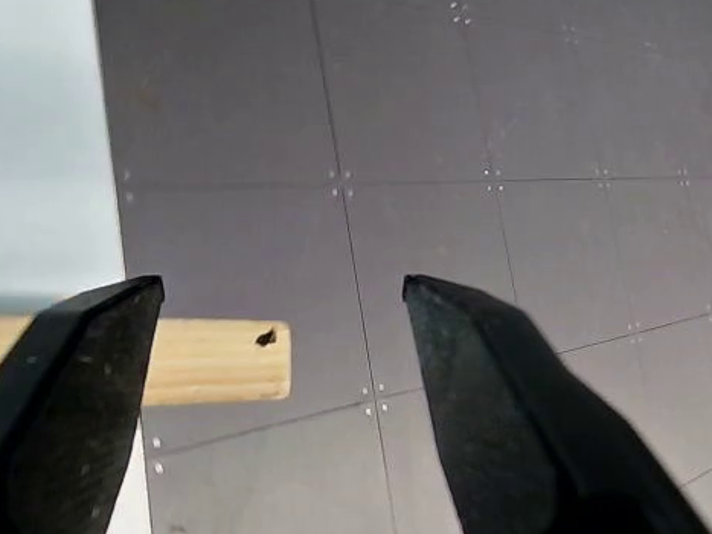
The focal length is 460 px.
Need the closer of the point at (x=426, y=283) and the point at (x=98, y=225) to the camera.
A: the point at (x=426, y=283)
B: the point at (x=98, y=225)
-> A: the point at (x=426, y=283)
